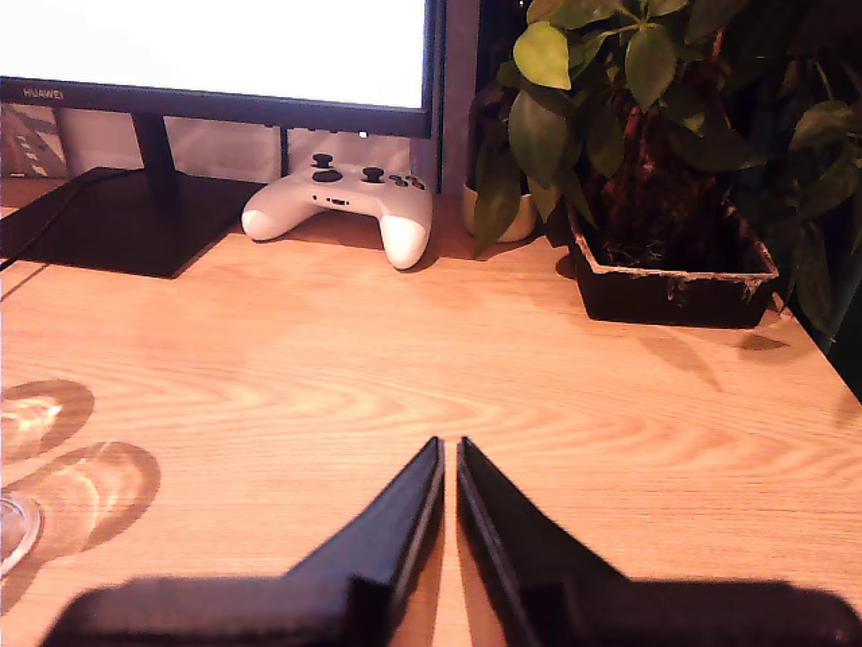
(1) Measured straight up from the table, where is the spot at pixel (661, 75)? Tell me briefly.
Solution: Its height is 6.4 in.
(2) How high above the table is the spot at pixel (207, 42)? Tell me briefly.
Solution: Its height is 6.3 in.
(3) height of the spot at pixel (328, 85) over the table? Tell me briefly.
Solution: It's 5.4 in up.
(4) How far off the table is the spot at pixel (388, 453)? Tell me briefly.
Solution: It's 0.0 in up.
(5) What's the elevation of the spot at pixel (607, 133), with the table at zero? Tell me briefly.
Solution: It's 4.7 in up.
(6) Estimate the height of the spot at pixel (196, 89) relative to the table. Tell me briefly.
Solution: It's 5.1 in up.
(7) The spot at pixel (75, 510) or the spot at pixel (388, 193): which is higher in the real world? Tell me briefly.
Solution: The spot at pixel (388, 193) is higher.
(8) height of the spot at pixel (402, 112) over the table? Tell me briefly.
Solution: It's 4.9 in up.
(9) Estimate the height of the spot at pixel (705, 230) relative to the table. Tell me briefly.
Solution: Its height is 1.3 in.
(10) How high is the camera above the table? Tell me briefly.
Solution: The camera is at 9.0 in.
